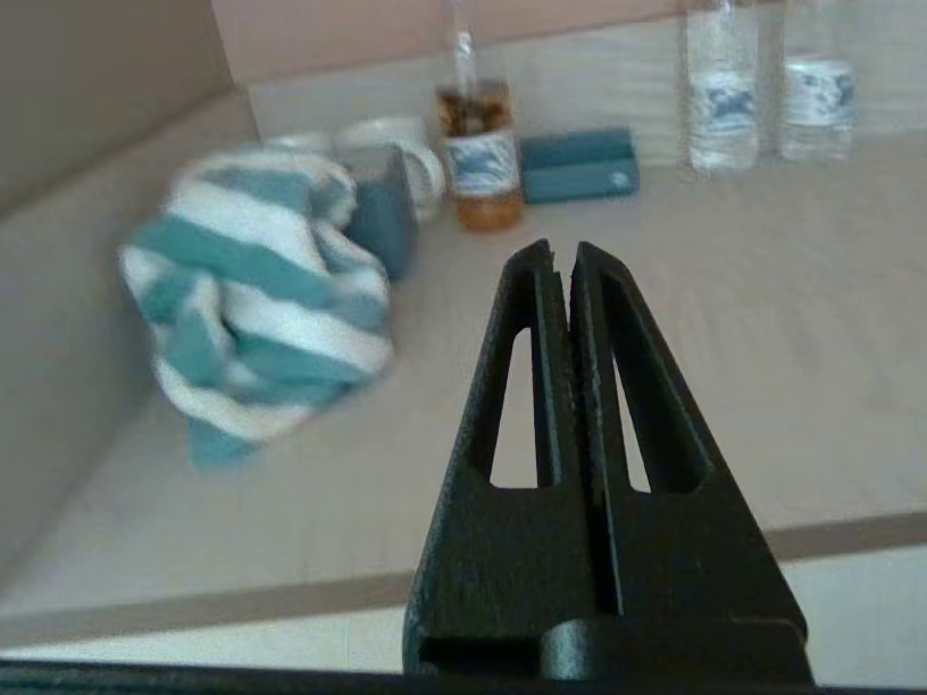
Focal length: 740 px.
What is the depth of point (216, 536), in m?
0.36
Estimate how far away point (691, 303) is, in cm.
49.6
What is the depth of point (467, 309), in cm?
54.1
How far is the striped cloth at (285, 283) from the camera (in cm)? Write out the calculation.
Actual size ≈ 14.8 cm
Opposite edges: (152, 331), (371, 254)
Size in the image = √((371 − 152)² + (331 − 254)²) = 232 px
Distance = focal length × actual size ÷ size in the image = 740 × 14.8 ÷ 232 = 47.2 cm
